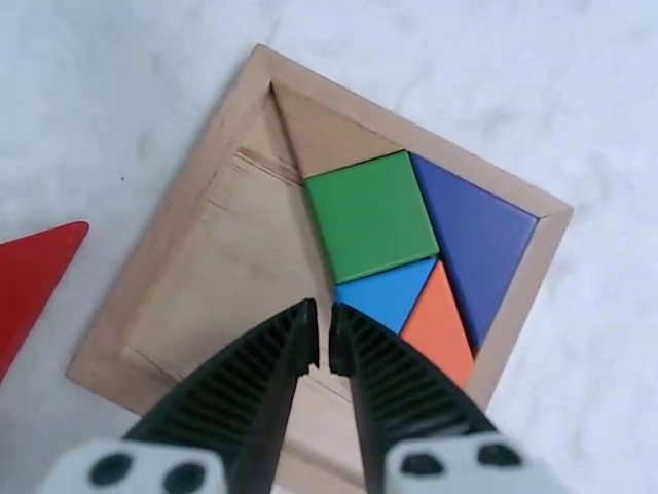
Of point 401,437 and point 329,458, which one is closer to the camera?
point 401,437

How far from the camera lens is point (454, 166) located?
0.15 m

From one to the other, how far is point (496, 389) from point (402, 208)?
0.06 m

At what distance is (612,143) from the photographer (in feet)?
0.53

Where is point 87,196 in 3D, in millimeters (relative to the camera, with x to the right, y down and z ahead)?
(-79, -16, 147)

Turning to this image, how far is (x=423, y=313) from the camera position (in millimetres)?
140

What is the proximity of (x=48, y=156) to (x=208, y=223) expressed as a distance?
5.5 cm

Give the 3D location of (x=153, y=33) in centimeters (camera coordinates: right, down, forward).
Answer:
(-6.1, -7.1, 15.4)

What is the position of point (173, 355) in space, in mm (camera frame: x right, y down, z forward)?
(-50, 33, 142)

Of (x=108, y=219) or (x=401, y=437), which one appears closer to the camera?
(x=401, y=437)

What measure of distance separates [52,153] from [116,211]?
0.03 meters

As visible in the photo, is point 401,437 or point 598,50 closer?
point 401,437

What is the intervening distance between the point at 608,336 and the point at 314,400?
0.10 m

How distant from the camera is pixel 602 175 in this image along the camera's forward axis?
0.520ft

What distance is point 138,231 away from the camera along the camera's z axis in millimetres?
147

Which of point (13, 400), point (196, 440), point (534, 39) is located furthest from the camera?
point (534, 39)

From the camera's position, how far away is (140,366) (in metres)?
0.14

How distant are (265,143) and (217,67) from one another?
0.03 meters

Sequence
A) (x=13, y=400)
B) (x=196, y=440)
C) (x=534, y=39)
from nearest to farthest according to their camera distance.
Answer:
(x=196, y=440) → (x=13, y=400) → (x=534, y=39)

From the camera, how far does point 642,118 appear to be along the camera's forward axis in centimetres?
16.2

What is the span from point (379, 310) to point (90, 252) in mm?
92

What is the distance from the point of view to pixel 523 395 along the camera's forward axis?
0.15 m

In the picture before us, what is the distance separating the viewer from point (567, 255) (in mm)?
154
